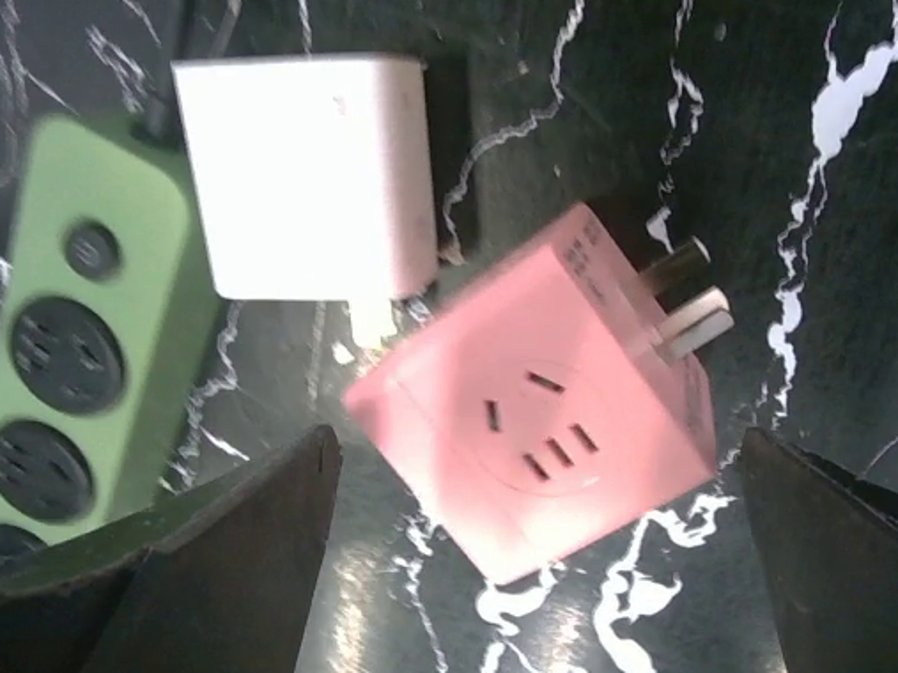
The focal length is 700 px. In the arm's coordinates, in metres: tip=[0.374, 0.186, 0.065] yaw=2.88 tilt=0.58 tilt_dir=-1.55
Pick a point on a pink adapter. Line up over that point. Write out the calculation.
Pink adapter: at (541, 417)
Where the gripper would land: (537, 439)
Error right in the picture: about 0.002 m
Error up in the picture: about 0.008 m
Picture right, in the arm's axes = (cos(yaw), sin(yaw)) = (cos(2.88), sin(2.88)) = (-0.966, 0.259)
Picture up, in the arm's axes = (-sin(yaw), cos(yaw)) = (-0.259, -0.966)
Move = error right * picture right + error up * picture up = 0.002 * (-0.966, 0.259) + 0.008 * (-0.259, -0.966) = (-0.004, -0.007) m
Target = tip + move = (0.374, 0.186) + (-0.004, -0.007) = (0.370, 0.179) m
Length of the move = sqrt((-0.004)^2 + (-0.007)^2) = 0.008 m
Lined up before moving (within 0.02 m)? 0.008 < 0.02, so yes
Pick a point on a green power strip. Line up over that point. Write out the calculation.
Green power strip: at (107, 243)
Where the gripper would land: (537, 439)
Error right in the picture: about -0.118 m
Error up in the picture: about 0.037 m
Picture right, in the arm's axes = (cos(yaw), sin(yaw)) = (cos(2.88), sin(2.88)) = (-0.966, 0.259)
Picture up, in the arm's axes = (-sin(yaw), cos(yaw)) = (-0.259, -0.966)
Move = error right * picture right + error up * picture up = -0.118 * (-0.966, 0.259) + 0.037 * (-0.259, -0.966) = (0.104, -0.066) m
Target = tip + move = (0.374, 0.186) + (0.104, -0.066) = (0.478, 0.120) m
Length of the move = sqrt(0.104^2 + (-0.066)^2) = 0.123 m
Lined up before moving (within 0.02 m)? 0.123 >= 0.02, so no
